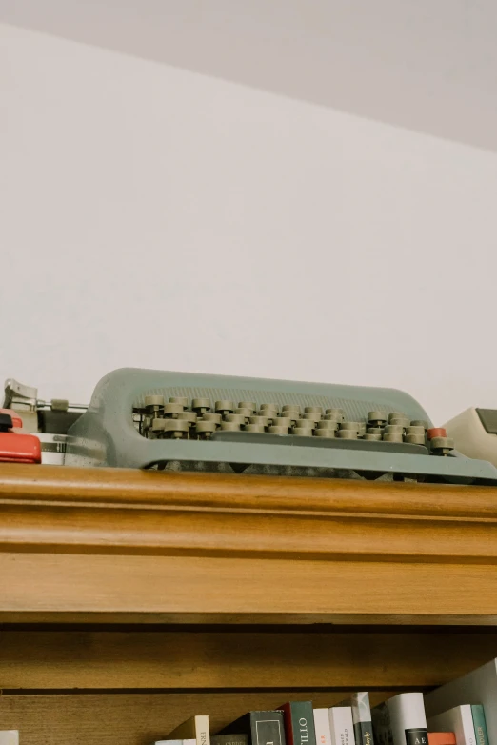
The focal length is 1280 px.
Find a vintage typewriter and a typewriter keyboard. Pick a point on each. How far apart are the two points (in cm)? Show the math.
Vintage typewriter: pixel (258, 430), depth: about 103.9 cm
Typewriter keyboard: pixel (276, 421), depth: about 105.5 cm
Gap in the image plane: about 1.6 cm
Depth gap = 105.5 - 103.9 = 1.6 cm
Distance = sqrt(gap in the image plane^2 + depth gap^2) = sqrt(1.6^2 + 1.6^2) = 2.3 cm
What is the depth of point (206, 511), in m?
0.96
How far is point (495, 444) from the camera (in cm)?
118.8
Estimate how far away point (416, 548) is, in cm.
99.8
